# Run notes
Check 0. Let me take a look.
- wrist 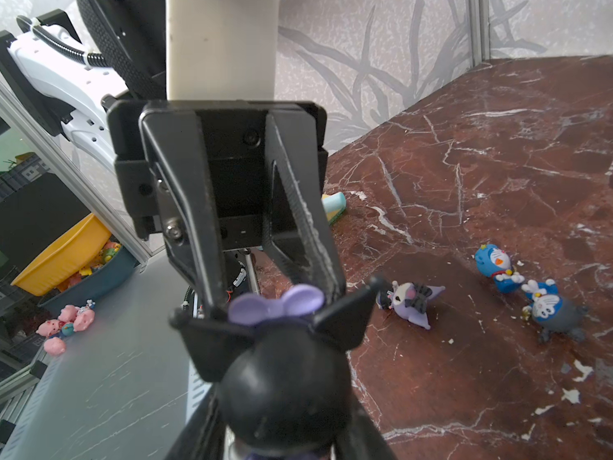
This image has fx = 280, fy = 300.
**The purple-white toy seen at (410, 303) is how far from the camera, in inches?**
~11.8 inches.

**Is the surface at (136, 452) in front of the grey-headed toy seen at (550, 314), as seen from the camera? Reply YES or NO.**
NO.

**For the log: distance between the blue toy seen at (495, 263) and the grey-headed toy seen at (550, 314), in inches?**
~2.5 inches.

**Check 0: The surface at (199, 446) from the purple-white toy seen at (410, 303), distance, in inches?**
~10.7 inches.

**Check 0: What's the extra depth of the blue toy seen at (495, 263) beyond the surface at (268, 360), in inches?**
~9.5 inches.

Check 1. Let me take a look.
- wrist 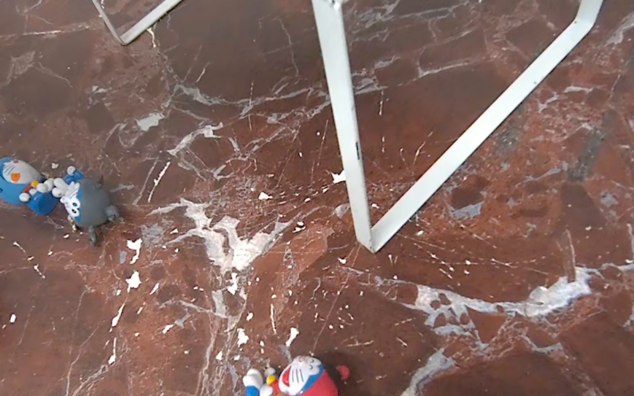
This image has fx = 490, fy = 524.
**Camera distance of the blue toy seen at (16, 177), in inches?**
~12.9 inches.

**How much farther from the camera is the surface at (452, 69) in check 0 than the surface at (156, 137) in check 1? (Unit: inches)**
17.2 inches.

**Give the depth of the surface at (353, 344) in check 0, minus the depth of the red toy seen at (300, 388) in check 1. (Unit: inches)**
-5.3 inches.

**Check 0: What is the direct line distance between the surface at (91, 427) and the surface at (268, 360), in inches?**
~19.7 inches.

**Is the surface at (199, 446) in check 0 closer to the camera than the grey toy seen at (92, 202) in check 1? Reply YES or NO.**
YES.

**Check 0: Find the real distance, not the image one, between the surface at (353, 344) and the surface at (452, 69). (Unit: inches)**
~35.8 inches.

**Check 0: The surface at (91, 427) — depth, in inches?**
~14.6 inches.

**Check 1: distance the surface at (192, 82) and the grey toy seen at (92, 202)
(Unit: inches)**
~4.8 inches.

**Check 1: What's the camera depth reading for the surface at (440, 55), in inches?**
~13.8 inches.

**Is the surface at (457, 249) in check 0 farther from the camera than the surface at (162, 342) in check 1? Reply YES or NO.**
YES.

